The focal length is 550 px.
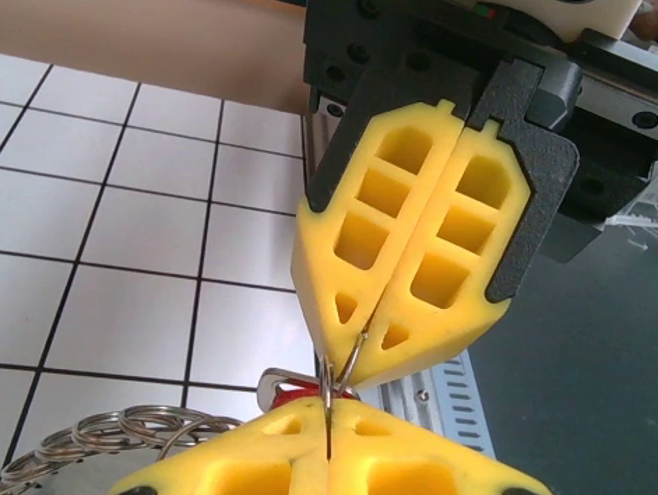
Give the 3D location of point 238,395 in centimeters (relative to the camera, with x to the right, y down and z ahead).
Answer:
(-6.7, 10.8, 40.7)

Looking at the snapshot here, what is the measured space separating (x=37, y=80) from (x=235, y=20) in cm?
24.1

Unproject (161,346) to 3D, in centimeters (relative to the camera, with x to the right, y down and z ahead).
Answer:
(-12.6, 7.4, 41.6)

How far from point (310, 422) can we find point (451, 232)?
6.1 centimetres

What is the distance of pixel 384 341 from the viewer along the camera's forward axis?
12.1 centimetres

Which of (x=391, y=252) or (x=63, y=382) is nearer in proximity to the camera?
(x=391, y=252)

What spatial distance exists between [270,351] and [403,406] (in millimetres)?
113

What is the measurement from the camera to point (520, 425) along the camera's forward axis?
0.459 metres

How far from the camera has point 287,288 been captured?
490 mm

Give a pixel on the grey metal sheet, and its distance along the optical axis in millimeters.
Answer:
(598, 376), 521 millimeters

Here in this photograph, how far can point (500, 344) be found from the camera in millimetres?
516

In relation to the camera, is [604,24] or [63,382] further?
[63,382]

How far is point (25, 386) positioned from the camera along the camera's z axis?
1.199ft

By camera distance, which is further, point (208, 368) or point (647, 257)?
point (647, 257)

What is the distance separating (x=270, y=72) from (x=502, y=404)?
1.617ft

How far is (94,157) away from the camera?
1.763 feet

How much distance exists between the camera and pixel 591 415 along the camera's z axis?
48.7 cm

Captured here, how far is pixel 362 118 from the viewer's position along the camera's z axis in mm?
126
